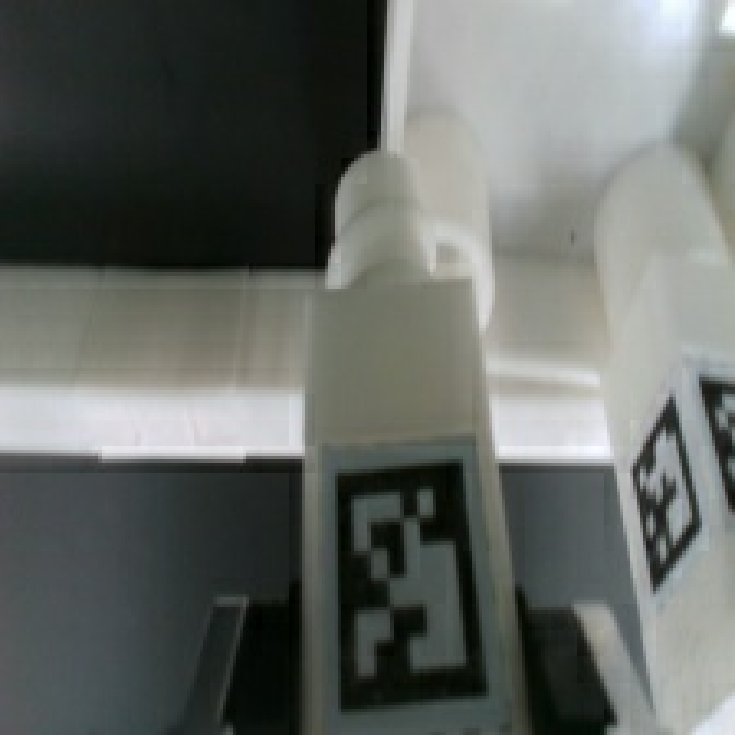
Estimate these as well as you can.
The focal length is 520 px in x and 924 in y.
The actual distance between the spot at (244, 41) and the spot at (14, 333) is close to 10 cm.
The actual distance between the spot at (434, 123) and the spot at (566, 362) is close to 6 cm.
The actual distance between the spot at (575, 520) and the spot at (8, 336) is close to 24 cm.
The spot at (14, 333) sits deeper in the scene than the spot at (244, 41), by 3 cm.
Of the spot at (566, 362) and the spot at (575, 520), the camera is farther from the spot at (575, 520).
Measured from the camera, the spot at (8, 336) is 17 cm away.
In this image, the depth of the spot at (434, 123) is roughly 15 cm.
